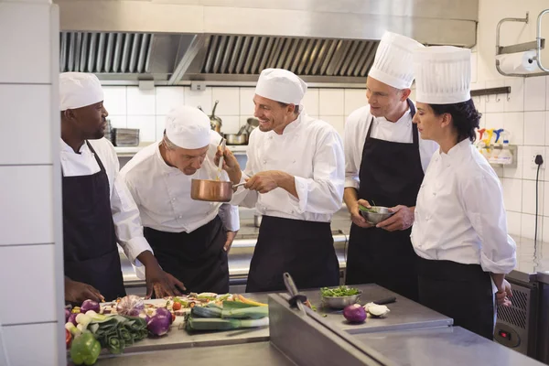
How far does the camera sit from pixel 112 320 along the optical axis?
6.48ft

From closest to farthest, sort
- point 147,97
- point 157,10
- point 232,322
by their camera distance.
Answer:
point 232,322
point 157,10
point 147,97

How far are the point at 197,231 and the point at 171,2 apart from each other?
141 centimetres

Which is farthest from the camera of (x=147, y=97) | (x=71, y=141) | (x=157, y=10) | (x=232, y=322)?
(x=147, y=97)

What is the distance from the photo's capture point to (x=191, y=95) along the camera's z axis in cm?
475

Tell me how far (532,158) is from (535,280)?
100cm

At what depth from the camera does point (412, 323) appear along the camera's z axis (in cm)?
216

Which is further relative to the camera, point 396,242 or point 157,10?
point 157,10

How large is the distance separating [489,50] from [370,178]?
5.70 ft

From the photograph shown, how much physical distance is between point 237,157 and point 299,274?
1.98 metres

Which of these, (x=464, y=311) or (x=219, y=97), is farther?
(x=219, y=97)

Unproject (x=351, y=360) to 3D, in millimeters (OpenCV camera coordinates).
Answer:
(177, 407, 1472)

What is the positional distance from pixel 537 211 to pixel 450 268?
177cm

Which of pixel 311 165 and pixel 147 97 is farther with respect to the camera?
pixel 147 97

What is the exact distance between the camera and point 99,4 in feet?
11.9

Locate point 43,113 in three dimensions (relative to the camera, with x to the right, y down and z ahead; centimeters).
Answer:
(-57, -17, 159)

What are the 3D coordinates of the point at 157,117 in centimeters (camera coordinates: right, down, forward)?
(-85, -48, 470)

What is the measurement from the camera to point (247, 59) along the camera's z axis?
172 inches

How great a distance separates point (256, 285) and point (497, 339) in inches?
56.1

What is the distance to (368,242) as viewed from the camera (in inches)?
119

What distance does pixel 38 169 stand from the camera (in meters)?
1.60

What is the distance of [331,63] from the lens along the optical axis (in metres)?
4.56

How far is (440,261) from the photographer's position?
96.3 inches
